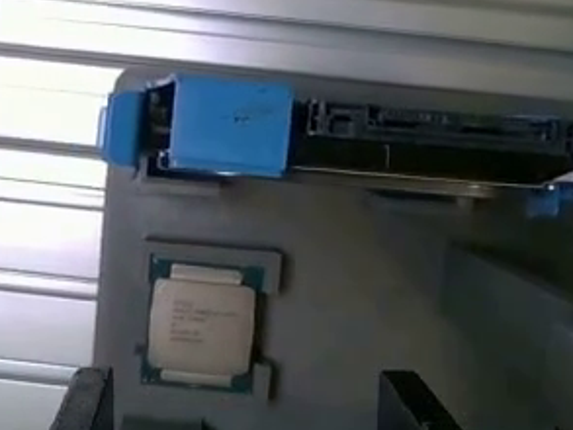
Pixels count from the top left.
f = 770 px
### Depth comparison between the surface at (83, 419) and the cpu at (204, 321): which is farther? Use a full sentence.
Between the surface at (83, 419) and the cpu at (204, 321), the greater distance from the camera belongs to the cpu at (204, 321).

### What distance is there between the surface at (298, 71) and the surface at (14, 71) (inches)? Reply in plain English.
Straight-line distance, the surface at (298, 71) to the surface at (14, 71): 4.7 inches.

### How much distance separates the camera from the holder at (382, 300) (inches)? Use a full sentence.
The range from the camera to the holder at (382, 300) is 12.9 inches.

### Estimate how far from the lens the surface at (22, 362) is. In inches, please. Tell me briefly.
The surface at (22, 362) sits 12.8 inches from the camera.

